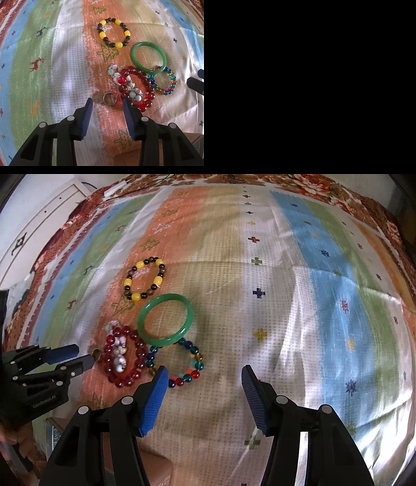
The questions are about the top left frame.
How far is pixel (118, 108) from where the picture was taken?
About 0.146 metres from the camera.
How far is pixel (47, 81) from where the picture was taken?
About 0.147 metres from the camera.
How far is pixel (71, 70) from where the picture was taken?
About 0.154 metres from the camera.
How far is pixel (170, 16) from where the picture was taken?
About 0.214 metres from the camera.
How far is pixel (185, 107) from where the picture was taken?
About 0.144 metres from the camera.
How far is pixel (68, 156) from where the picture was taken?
About 0.044 metres from the camera.
